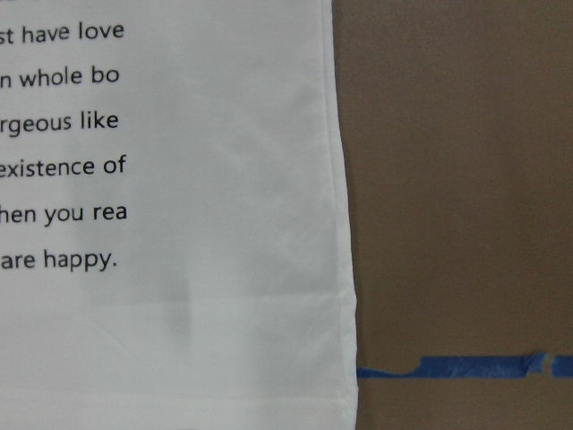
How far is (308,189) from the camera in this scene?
0.641 ft

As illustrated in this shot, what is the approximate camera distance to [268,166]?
0.646 feet

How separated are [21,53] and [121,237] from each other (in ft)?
0.35

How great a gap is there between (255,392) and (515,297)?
128mm

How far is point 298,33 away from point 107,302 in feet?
0.52

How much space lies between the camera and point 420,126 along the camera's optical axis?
0.20 m

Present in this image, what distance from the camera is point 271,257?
19.6cm

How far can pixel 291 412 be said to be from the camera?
193 millimetres

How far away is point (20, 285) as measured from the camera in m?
0.20

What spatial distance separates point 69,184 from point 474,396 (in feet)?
0.71

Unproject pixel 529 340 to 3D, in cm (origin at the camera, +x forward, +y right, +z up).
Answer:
(19.0, 11.1, -5.9)

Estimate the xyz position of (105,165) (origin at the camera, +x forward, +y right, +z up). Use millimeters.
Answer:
(201, -89, 23)

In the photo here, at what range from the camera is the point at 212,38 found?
20.1 cm

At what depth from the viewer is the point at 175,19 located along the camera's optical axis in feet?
0.66

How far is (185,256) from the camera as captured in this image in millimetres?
198

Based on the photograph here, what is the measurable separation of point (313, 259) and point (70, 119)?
0.449ft

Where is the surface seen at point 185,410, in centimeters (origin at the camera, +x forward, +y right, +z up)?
(19.5, -4.8, -9.3)

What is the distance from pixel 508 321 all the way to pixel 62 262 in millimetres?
213
